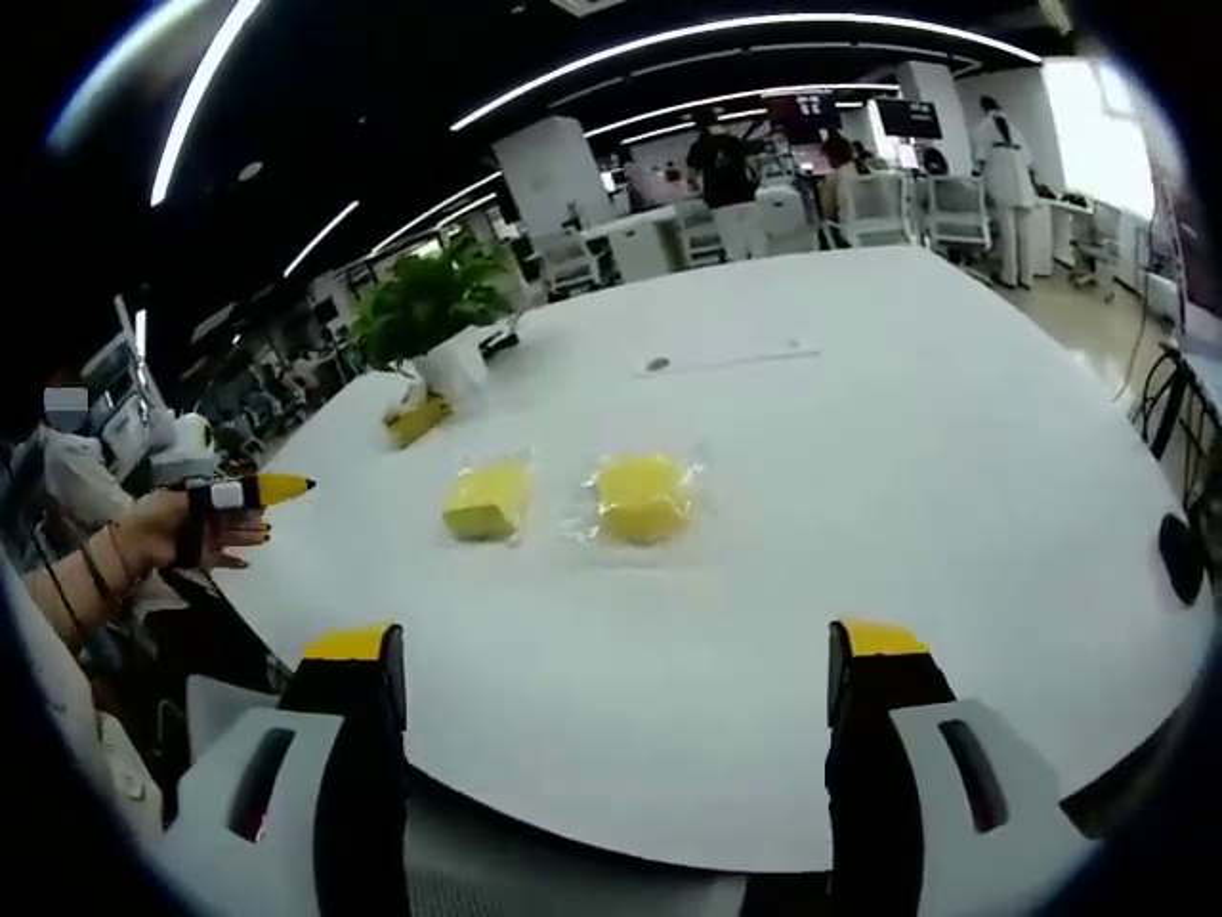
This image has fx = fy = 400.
Question: With sorted(objs, key=lambda o: o.x), would the potted plant appear before or after a detection at the image's centre column? Format: JSON
Answer: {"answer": "before"}

Question: Using a camera frame where z increases straight out from the lens, is the z value of the yellow block near (642, 495) smaller than that of the potted plant? Format: JSON
Answer: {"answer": "yes"}

Question: To drag the potted plant away from the centre of the photo, which way should it be pulled, right or left? Format: JSON
Answer: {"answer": "left"}

Question: Stretching a string straight from the camera to each, which of the yellow block near (642, 495) or the potted plant needs more string? Format: JSON
Answer: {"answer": "the potted plant"}

